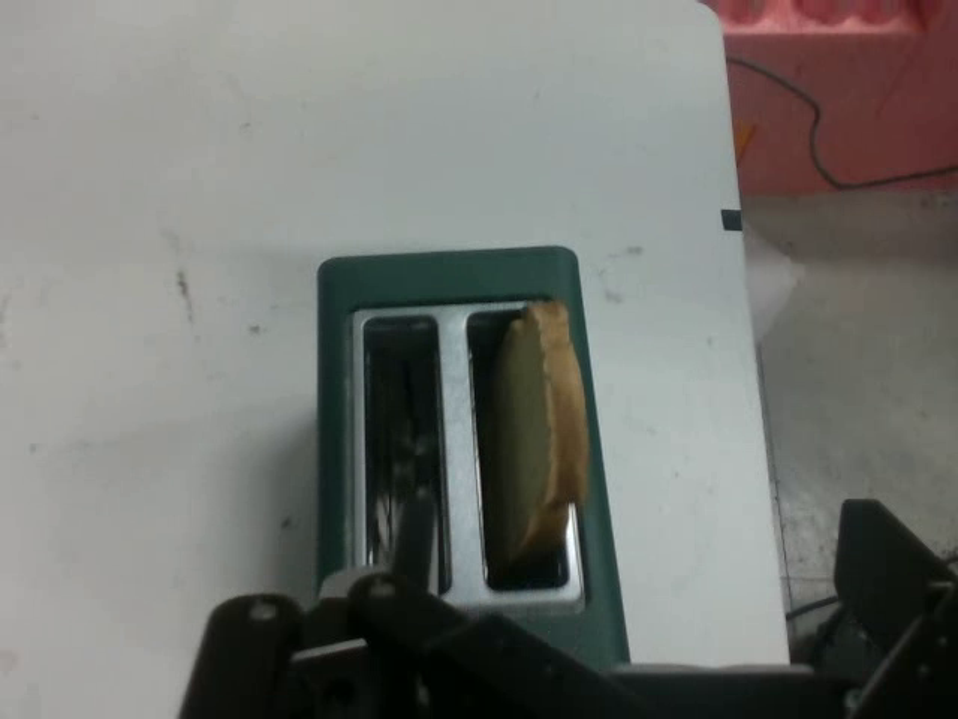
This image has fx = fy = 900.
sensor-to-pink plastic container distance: 113 centimetres.
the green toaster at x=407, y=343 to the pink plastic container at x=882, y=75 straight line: 93 centimetres.
